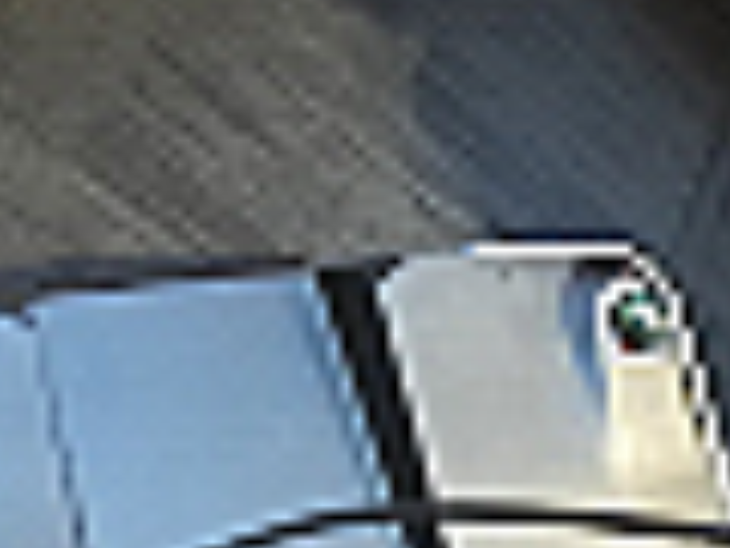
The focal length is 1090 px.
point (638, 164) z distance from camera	112 centimetres
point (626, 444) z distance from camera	66 centimetres
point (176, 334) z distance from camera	53 centimetres
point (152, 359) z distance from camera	52 centimetres
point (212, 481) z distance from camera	51 centimetres
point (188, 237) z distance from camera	83 centimetres
